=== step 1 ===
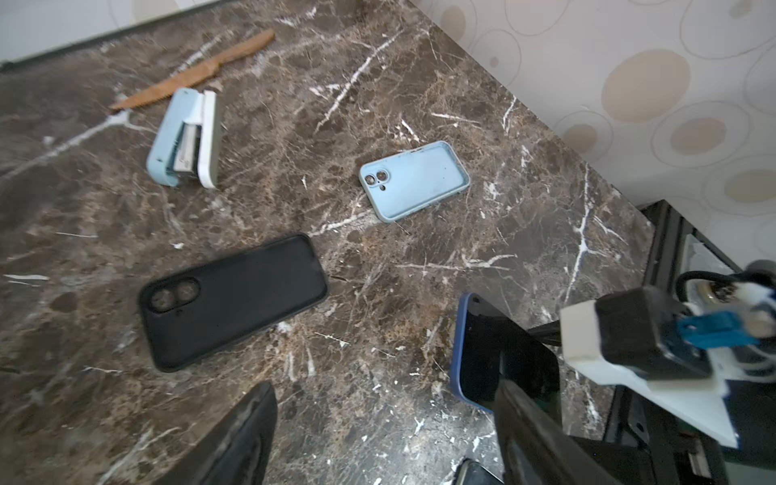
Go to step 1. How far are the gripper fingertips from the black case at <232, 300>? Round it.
21 centimeters

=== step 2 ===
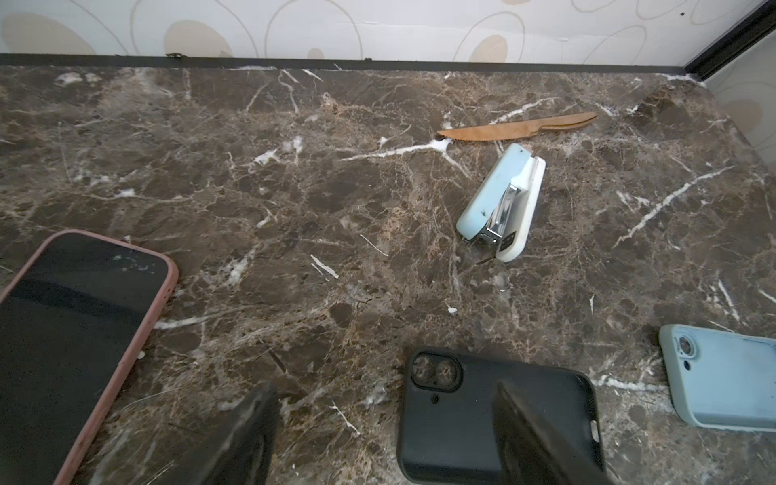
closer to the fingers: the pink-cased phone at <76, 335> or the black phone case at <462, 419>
the black phone case

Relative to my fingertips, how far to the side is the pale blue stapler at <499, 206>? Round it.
10 centimeters right

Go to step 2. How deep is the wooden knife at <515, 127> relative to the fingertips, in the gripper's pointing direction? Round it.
25 centimeters

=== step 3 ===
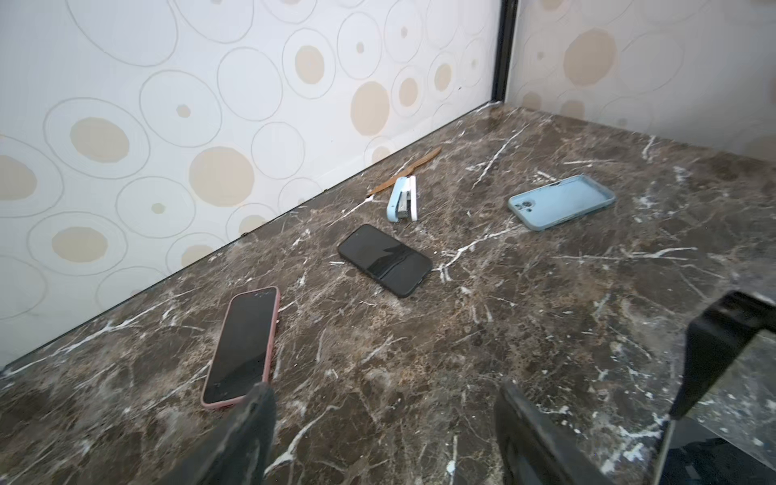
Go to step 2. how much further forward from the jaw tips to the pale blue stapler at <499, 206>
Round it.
15 centimeters

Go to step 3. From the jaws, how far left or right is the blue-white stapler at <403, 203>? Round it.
4 centimeters right

